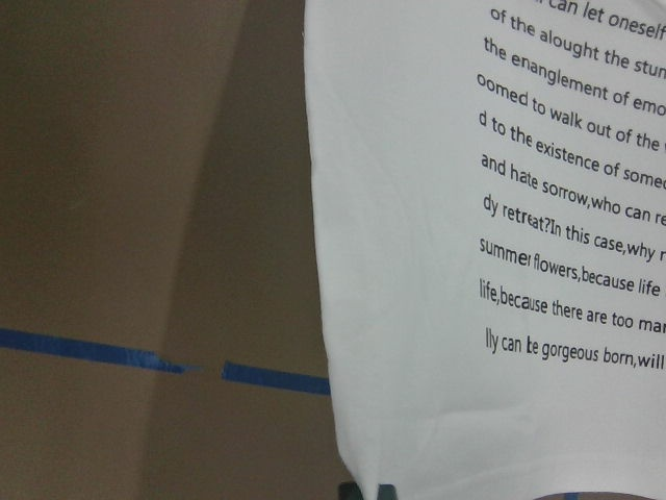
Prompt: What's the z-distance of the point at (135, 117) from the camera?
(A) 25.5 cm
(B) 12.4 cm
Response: (A) 25.5 cm

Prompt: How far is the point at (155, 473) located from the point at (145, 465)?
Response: 0.7 cm

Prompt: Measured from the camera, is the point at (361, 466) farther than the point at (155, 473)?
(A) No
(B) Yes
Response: (A) No

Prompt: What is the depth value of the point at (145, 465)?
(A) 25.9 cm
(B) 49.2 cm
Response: (A) 25.9 cm

